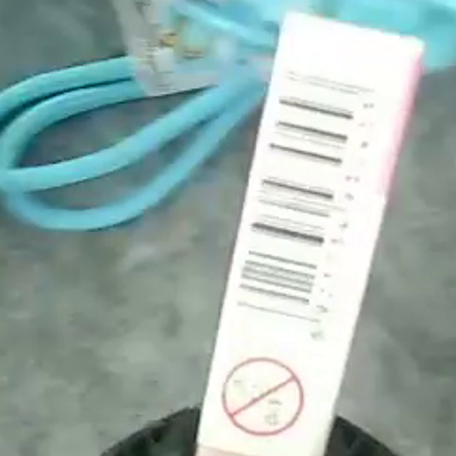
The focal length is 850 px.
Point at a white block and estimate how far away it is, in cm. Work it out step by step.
Pixel: (298, 251)
Opposite edges: (234, 250), (366, 279)
Apparent span = √((366 - 234)² + (279 - 250)²) = 135 px
Actual span ≈ 1.7 cm
Distance from the camera = focal length · actual span / apparent span = 850 · 1.7 / 135 = 10.7 cm
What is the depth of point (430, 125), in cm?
23.7
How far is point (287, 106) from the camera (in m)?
0.104
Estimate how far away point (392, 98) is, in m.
0.103
